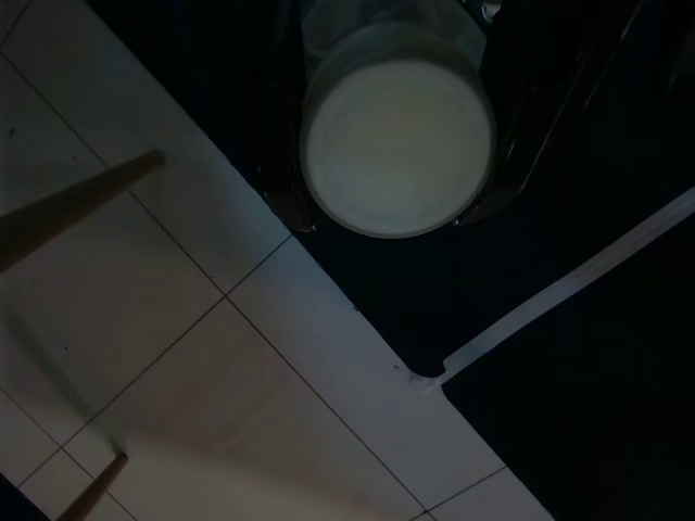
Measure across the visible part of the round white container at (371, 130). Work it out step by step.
Real size ≈ 3.3 cm
Opposite edges: (300, 130), (495, 130)
Size in the image = 495 - 300 = 195 px
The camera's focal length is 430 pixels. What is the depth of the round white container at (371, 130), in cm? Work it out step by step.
Distance = focal length · real size / size in the image = 430 · 3.3 / 195 = 7.3 cm
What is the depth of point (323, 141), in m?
0.073
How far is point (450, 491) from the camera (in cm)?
88.3
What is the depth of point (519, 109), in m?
0.072
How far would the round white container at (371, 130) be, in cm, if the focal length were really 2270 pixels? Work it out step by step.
Distance = focal length · real size / size in the image = 2270 · 3.3 / 195 = 38.4 cm
